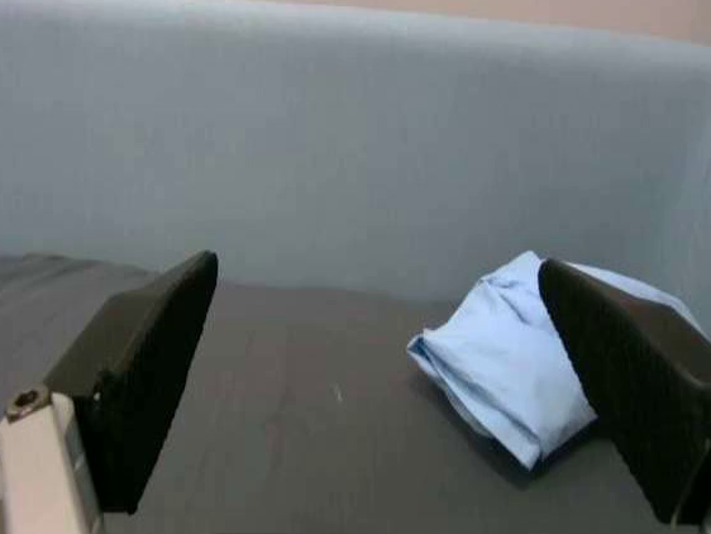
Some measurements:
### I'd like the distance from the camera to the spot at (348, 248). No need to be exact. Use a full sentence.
The depth at the spot at (348, 248) is 77 cm.

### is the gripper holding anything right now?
no, it looks open and empty

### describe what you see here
a light blue folded cloth lies on a dark grey-brown surface in front of a grey upright panel, with two dark gripper fingers in the foreground.

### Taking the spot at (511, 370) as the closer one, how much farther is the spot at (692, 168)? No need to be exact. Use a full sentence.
Behind the spot at (511, 370), at a greater camera distance, sits the spot at (692, 168), by 28 cm.

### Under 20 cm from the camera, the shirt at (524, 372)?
nope

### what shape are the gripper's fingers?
they're wedge-like, tapering toward the tips.

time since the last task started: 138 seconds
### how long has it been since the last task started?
it's been 138 seconds.

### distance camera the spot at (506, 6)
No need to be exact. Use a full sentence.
The camera's distance to the spot at (506, 6) comes out to 74 cm.

